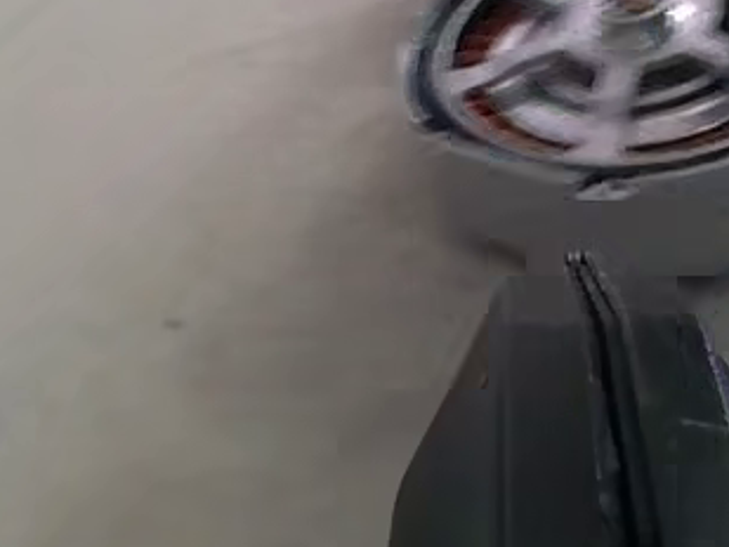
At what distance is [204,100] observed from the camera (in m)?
0.25

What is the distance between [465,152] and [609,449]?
0.11 metres

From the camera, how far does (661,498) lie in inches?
2.38

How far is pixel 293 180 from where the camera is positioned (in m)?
0.21

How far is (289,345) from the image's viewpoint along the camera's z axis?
0.18m

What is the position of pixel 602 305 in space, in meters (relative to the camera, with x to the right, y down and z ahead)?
(0.020, 0.003, 0.078)

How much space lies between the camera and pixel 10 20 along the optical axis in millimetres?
320

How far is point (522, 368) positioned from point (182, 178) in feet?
0.55

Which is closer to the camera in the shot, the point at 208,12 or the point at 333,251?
the point at 333,251

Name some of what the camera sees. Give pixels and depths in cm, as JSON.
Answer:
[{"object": "motor housing", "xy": [642, 97], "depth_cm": 16.3}]

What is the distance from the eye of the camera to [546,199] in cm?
15.8

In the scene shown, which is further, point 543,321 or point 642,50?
point 642,50

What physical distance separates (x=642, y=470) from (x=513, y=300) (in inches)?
0.94

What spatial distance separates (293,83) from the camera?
0.24 m

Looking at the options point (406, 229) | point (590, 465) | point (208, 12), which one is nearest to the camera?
point (590, 465)

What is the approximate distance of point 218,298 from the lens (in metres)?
0.20

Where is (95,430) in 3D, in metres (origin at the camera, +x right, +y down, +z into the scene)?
(-0.049, 0.029, 0.184)

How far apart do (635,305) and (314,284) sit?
11.8 centimetres
